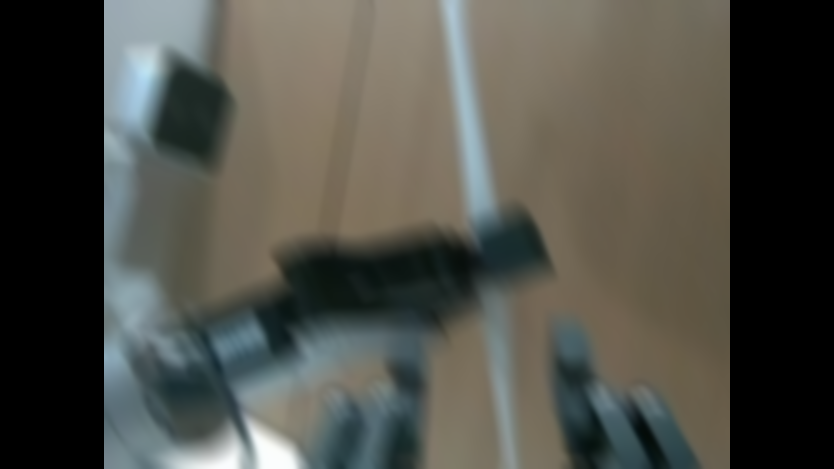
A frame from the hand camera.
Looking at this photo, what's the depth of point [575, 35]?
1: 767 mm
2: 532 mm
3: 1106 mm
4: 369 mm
2
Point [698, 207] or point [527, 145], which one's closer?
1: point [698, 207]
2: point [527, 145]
1
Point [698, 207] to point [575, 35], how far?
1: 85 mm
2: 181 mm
2
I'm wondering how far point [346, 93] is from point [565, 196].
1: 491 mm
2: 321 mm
2
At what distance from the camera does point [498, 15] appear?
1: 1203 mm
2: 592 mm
2
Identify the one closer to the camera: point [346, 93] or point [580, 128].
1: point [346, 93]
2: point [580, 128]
2
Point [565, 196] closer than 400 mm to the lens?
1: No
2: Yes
1
